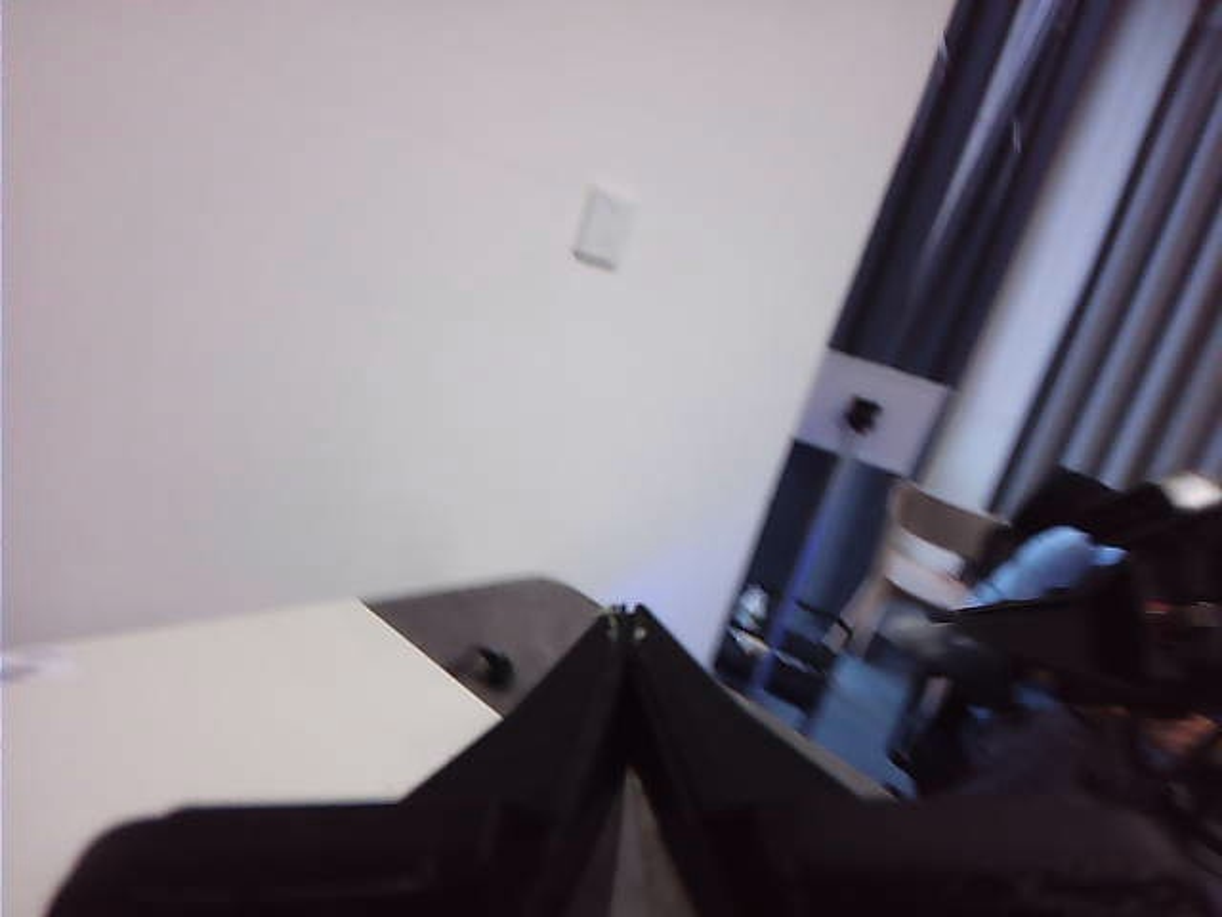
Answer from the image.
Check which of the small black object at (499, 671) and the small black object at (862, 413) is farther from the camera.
The small black object at (862, 413).

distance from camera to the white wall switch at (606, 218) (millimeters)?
Approx. 1087 mm.

